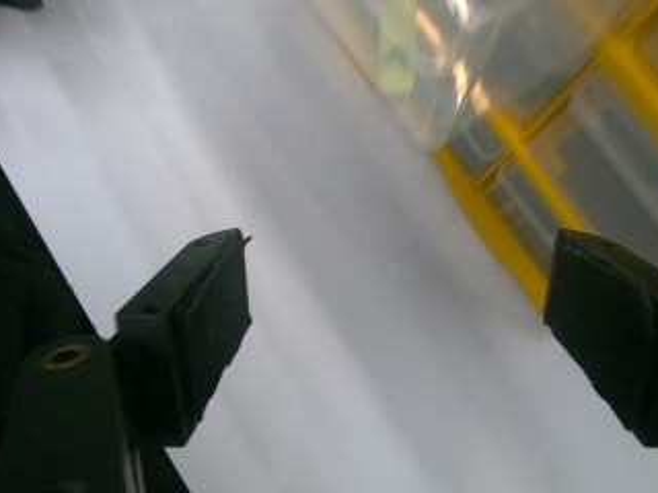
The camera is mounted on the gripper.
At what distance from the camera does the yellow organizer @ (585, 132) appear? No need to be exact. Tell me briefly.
About 21cm.
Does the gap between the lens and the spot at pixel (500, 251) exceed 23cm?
Yes
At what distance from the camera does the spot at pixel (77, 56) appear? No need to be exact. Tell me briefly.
Around 40cm.
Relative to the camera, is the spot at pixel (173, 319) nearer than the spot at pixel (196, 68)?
Yes
